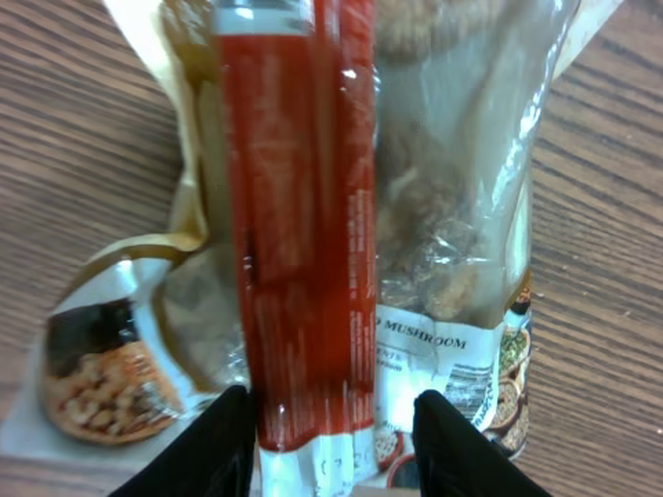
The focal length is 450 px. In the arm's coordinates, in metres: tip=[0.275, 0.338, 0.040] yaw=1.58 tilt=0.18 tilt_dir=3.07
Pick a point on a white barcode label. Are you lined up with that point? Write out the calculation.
White barcode label: at (435, 356)
Going straight down, the gripper lands at: (337, 411)
Gap right in the image ~ 0.024 m
Gap up in the image ~ 0.005 m
Image right, in the arm's axes = (cos(yaw), sin(yaw)) = (cos(1.58), sin(1.58)) = (-0.009, 1.000)
Image up, in the arm's axes = (-sin(yaw), cos(yaw)) = (-1.000, -0.009)
Move = gap right * image right + gap up * image up = 0.024 * (-0.009, 1.000) + 0.005 * (-1.000, -0.009) = (-0.005, 0.024) m
New position = tip + move = (0.275, 0.338) + (-0.005, 0.024) = (0.270, 0.362) m
Distance to move = sqrt((-0.005)**2 + 0.024**2) = 0.025 m
Lined up (within 0.02 m)? 0.025 >= 0.02, so no
